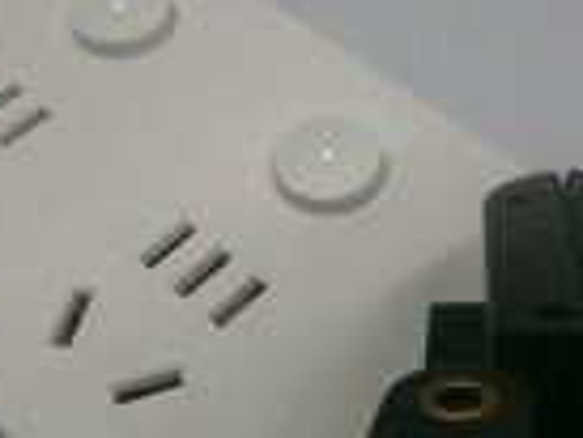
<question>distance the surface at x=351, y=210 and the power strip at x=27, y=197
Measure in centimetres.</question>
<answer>Around 4.1 centimetres, point to point.</answer>
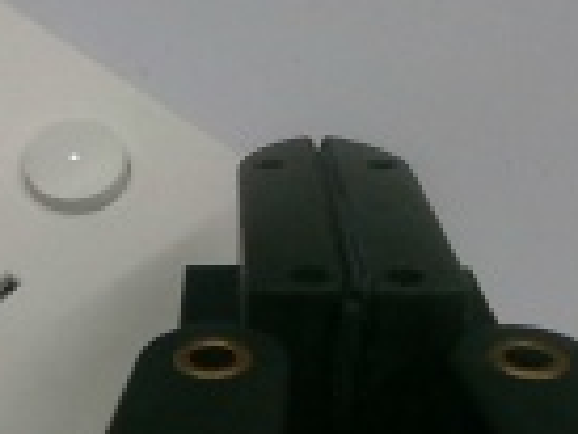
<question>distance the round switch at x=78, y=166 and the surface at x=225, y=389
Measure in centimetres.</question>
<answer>Around 6.2 centimetres, point to point.</answer>
